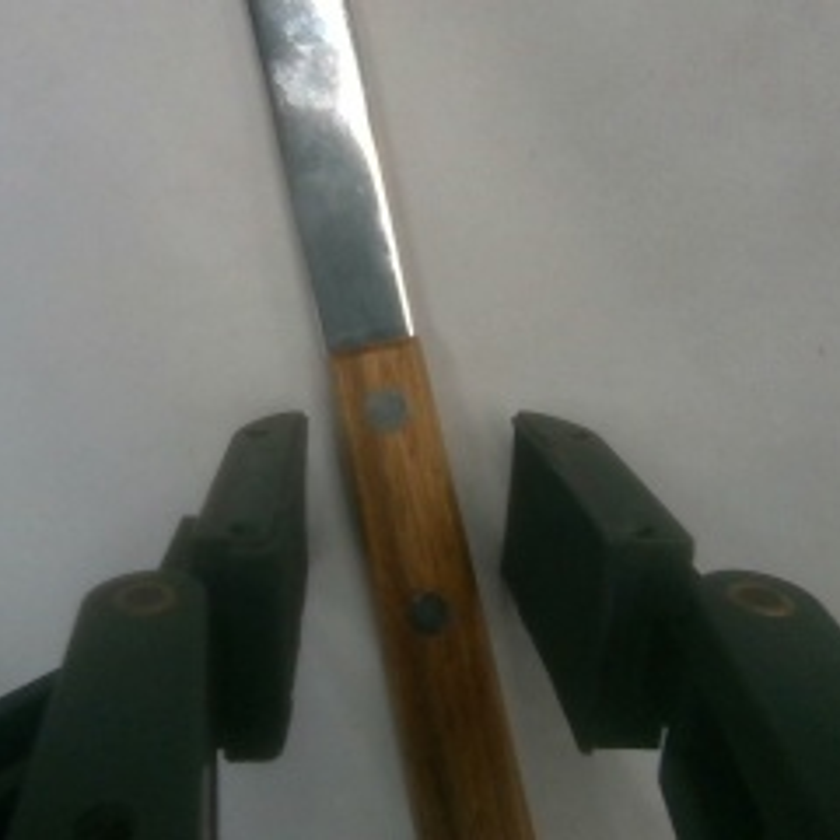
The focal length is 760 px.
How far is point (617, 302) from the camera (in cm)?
11.4
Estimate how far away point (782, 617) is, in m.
0.064
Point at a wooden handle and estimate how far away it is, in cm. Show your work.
Pixel: (470, 803)
Edge pixels: (377, 609), (472, 587)
Apparent size = √((472 − 377)² + (609 − 587)²) = 98 px
True size ≈ 1.3 cm
Depth = focal length × true size / apparent size = 760 × 1.3 / 98 = 10.1 cm
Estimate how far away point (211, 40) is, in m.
0.119
